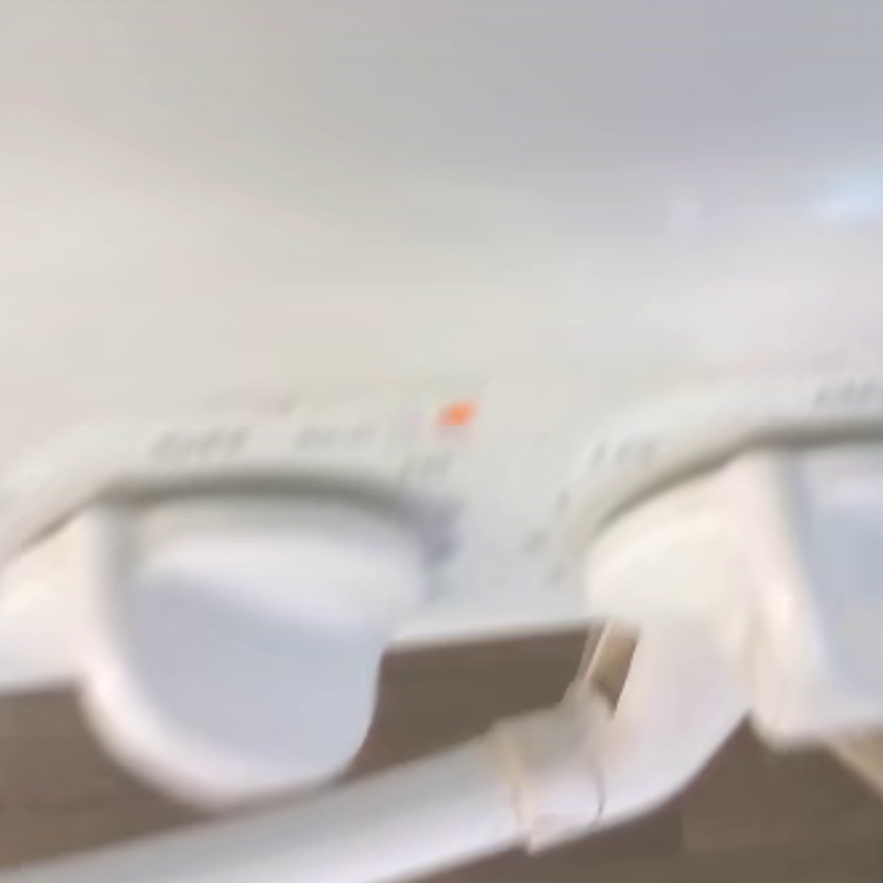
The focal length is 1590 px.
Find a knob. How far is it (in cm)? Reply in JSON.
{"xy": [222, 623], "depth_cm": 17.1}
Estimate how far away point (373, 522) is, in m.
0.17
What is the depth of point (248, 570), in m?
0.17
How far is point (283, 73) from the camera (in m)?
0.13
